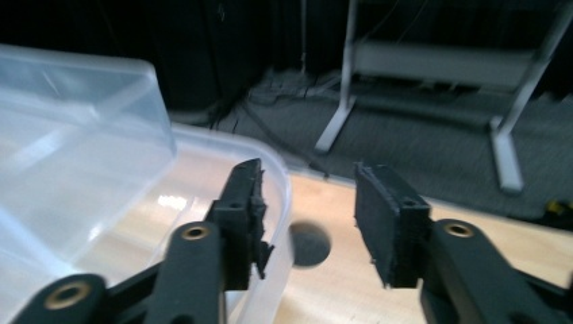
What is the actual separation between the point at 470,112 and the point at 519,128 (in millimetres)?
229

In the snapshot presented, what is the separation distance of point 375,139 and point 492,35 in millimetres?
801

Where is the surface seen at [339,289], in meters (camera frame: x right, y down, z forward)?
(0.043, 0.102, 0.234)

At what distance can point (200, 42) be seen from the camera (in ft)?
4.516

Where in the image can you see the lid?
(288,196)

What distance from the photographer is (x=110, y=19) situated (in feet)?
3.925

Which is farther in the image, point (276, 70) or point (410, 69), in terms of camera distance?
point (276, 70)

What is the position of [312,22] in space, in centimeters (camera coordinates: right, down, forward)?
(16.1, -83.5, 174.9)

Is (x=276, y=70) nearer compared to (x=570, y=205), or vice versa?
(x=570, y=205)

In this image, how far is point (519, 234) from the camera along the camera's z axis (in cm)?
26.4

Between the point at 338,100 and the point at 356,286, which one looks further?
the point at 338,100

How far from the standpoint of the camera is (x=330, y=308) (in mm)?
223

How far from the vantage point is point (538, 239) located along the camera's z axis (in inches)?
10.19

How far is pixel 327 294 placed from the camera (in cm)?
23.0

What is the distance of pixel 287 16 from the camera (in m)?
1.781

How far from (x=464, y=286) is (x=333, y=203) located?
0.822 feet

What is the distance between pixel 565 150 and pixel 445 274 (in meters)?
1.753

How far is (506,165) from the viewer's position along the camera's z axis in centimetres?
121.4
